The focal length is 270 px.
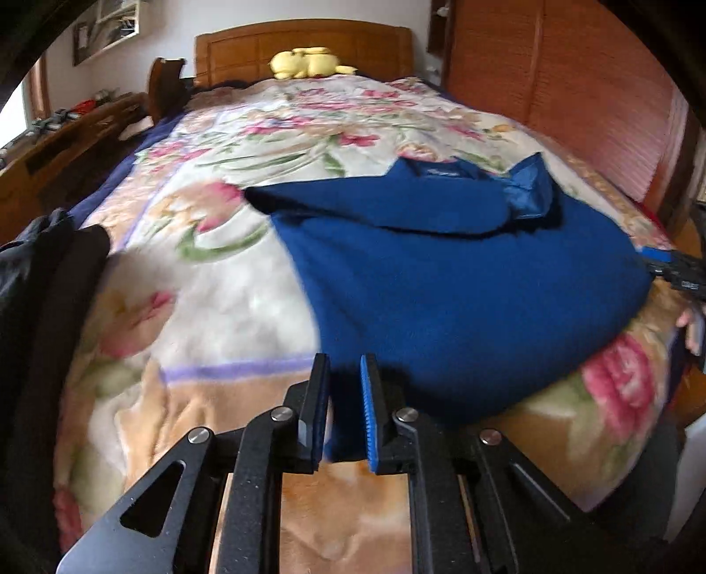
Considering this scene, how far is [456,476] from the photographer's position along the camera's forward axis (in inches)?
1.97

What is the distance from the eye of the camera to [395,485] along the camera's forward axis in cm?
11.2

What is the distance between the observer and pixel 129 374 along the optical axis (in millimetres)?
149

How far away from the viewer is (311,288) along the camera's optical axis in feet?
0.553

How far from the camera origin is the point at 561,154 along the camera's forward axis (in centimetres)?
54.3

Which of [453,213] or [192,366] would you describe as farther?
[453,213]

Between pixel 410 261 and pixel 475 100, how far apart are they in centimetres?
156.1

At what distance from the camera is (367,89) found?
1.059 meters

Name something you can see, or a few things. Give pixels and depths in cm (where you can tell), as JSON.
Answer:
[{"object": "headboard", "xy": [304, 35]}, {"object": "garment", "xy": [450, 283], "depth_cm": 17.2}]

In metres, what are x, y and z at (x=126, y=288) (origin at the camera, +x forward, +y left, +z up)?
(0.215, 0.229, 0.008)

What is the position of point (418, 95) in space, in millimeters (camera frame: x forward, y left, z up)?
(1037, -351, 982)

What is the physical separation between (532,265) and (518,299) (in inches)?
1.95

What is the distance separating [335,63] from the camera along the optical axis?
113.6 cm

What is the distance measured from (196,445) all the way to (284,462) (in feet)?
0.084

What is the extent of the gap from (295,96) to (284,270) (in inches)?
44.47

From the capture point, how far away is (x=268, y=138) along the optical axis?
50.4 centimetres

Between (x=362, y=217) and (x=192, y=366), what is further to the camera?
(x=362, y=217)

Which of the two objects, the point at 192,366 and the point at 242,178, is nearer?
the point at 192,366
